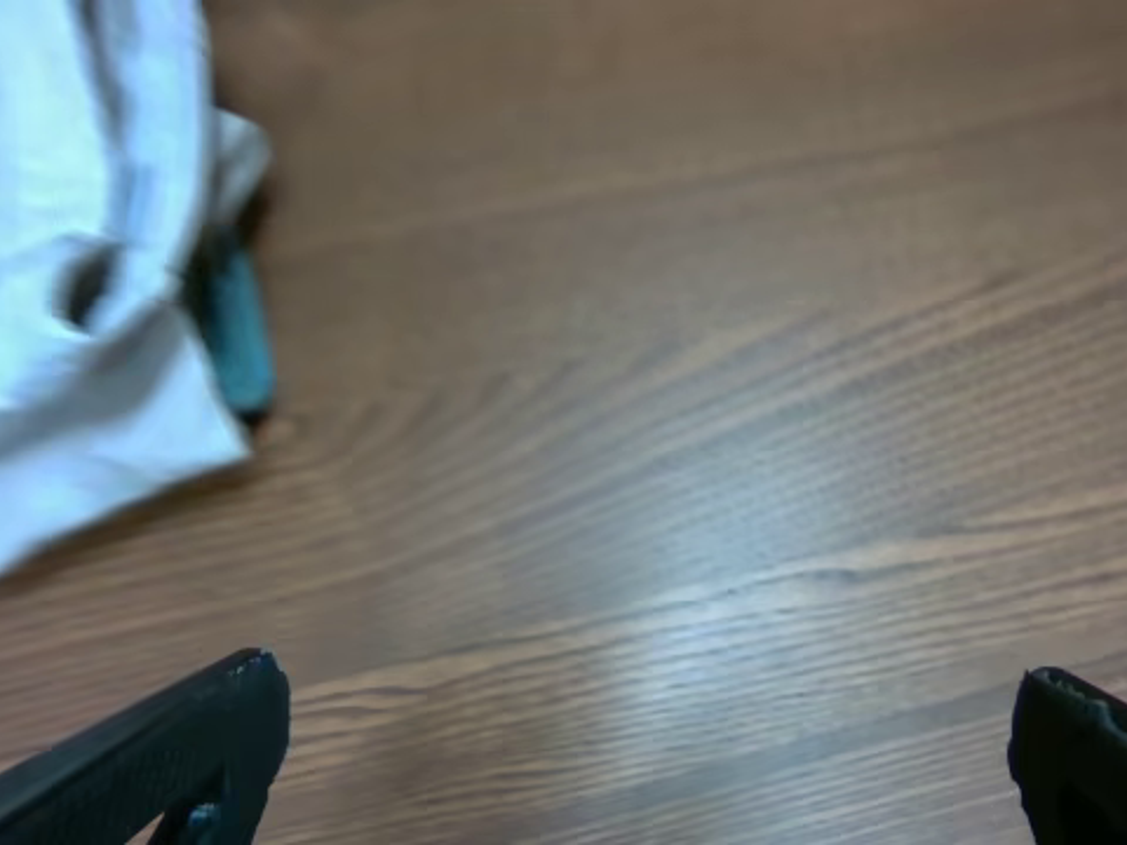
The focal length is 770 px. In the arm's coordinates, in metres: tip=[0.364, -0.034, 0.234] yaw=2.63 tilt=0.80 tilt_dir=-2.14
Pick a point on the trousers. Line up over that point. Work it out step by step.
Trousers: at (19, 280)
Where the gripper would land: (620, 697)
Error right in the picture ≈ -0.210 m
Error up in the picture ≈ 0.132 m
Picture right, in the arm's axes = (cos(yaw), sin(yaw)) = (cos(2.63), sin(2.63)) = (-0.872, 0.490)
Picture up, in the arm's axes = (-sin(yaw), cos(yaw)) = (-0.490, -0.872)
Move = error right × picture right + error up × picture up = -0.210 × (-0.872, 0.490) + 0.132 × (-0.490, -0.872) = (0.118, -0.218) m
Goal = tip + move = (0.364, -0.034) + (0.118, -0.218) = (0.482, -0.252) m
Distance to move = √(0.118² + (-0.218)²) = 0.248 m
Lined up to begin with (within 0.02 m)? 0.248 ≥ 0.02, so no
